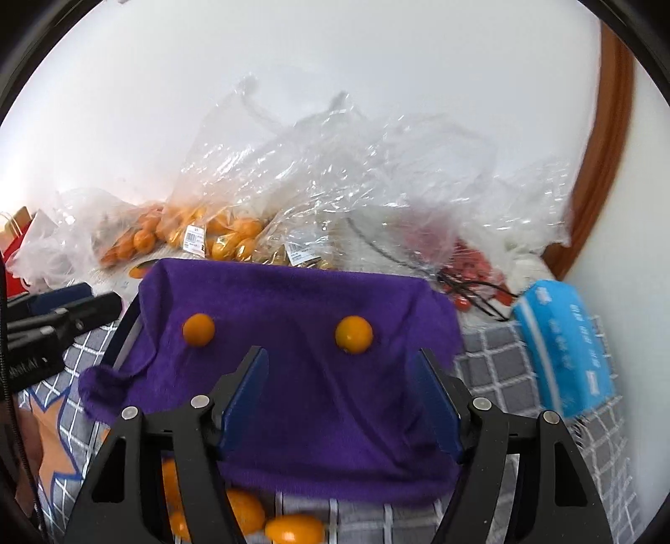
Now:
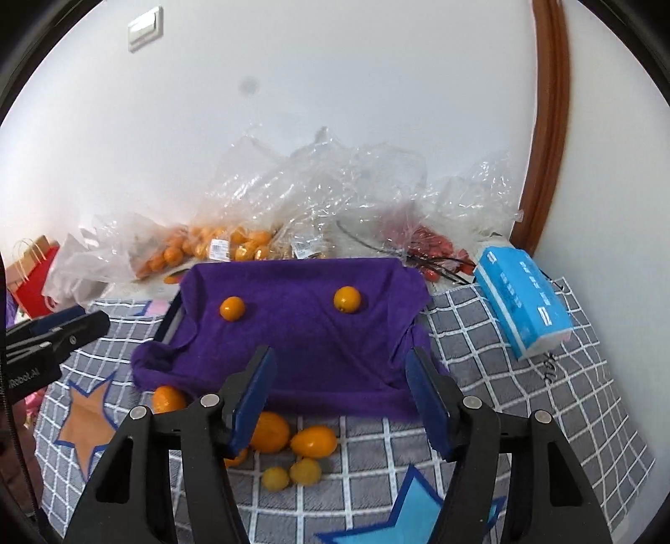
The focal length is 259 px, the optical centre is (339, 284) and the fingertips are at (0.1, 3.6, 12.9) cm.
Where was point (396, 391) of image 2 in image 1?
[408, 474]
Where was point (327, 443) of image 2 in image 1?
[311, 538]
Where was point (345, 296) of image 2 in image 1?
[351, 332]
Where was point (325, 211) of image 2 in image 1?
[334, 204]
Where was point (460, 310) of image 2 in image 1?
[494, 358]
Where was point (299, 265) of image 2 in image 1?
[292, 274]
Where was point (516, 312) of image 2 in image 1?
[563, 374]
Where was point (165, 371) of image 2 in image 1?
[116, 404]
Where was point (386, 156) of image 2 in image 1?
[434, 136]
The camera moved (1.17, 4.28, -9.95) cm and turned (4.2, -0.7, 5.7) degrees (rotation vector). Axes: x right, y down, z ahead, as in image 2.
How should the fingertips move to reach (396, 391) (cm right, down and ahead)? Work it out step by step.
Match in image 1: (408, 474)
Lens distortion: too large to triangulate
Depth by eye ≈ 21.8 cm
Right of the camera ≈ 5.2 cm
Down from the camera ≈ 9.8 cm
From the fingertips = (right, down, depth) − fingertips = (5.2, 9.8, 21.8) − (0.1, 3.6, 12.9) = (5.1, 6.2, 8.9) cm
Would the fingertips close on that exact spot? no
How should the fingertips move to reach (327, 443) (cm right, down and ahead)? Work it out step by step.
Match in image 1: (311, 538)
Lens distortion: too large to triangulate
Depth by eye ≈ 19.6 cm
Right of the camera ≈ -1.1 cm
Down from the camera ≈ 13.9 cm
From the fingertips = (right, down, depth) − fingertips = (-1.1, 13.9, 19.6) − (0.1, 3.6, 12.9) = (-1.2, 10.3, 6.7) cm
Would the fingertips close on that exact spot? no
